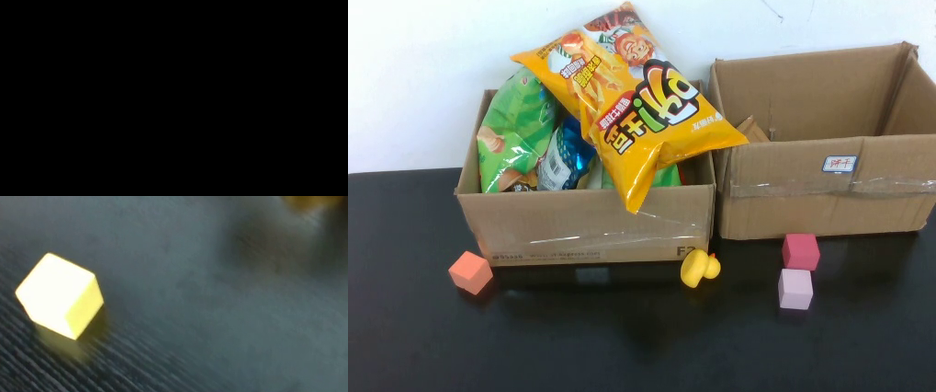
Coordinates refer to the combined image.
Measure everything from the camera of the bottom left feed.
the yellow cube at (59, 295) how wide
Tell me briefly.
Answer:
0.049 metres or so.
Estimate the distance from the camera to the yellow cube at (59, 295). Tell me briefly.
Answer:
It's 0.334 metres away.
